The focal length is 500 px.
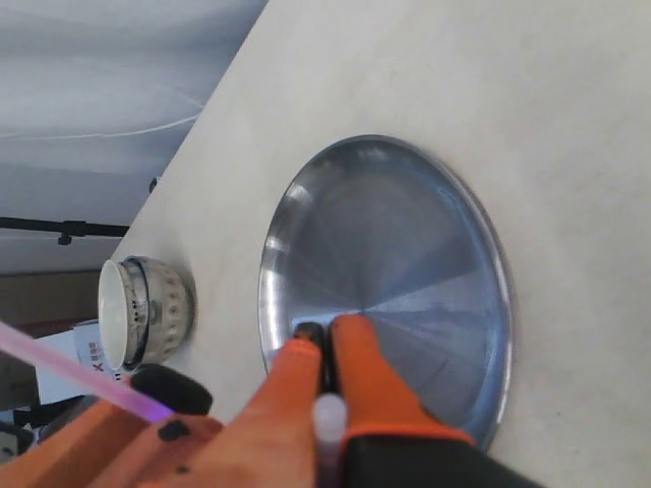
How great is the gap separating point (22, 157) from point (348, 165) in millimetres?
586

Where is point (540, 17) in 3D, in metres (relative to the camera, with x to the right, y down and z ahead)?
(0.121, -0.115, 0.282)

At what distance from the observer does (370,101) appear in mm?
389

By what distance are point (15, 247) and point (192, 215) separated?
110.7cm

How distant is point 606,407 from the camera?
246 mm

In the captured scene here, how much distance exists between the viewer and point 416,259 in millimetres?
342

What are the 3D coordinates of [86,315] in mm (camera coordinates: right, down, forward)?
(-764, 298, 1634)

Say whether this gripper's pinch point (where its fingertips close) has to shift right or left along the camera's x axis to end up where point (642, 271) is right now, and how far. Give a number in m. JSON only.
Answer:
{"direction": "right", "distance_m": 0.148}

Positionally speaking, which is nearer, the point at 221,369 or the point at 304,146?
the point at 304,146

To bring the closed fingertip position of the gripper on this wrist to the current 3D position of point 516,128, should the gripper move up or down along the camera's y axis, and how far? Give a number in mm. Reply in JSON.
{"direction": "up", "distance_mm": 88}

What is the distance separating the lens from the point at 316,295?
42.6 cm

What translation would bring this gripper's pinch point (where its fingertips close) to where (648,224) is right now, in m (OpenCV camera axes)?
(0.150, -0.033, 0.116)

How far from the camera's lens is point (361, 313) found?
384mm

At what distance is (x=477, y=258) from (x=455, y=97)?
107mm

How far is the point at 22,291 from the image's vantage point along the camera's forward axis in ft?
5.185

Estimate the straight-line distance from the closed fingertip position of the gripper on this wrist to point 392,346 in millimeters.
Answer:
247

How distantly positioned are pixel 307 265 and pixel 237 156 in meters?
0.181

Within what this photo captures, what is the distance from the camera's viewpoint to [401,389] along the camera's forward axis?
3.33 inches

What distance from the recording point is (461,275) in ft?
1.020

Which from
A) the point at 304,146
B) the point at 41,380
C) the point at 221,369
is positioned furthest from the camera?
the point at 41,380

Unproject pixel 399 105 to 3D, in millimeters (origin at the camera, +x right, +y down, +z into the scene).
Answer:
(55, -86, 364)

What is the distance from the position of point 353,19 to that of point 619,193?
0.828 ft

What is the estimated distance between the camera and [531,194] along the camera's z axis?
28.2 cm

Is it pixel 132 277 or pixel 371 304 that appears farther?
pixel 132 277

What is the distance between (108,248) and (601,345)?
1622 millimetres

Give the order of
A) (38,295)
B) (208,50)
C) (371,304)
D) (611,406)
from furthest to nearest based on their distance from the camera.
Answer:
(38,295)
(208,50)
(371,304)
(611,406)

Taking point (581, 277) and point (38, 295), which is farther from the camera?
point (38, 295)
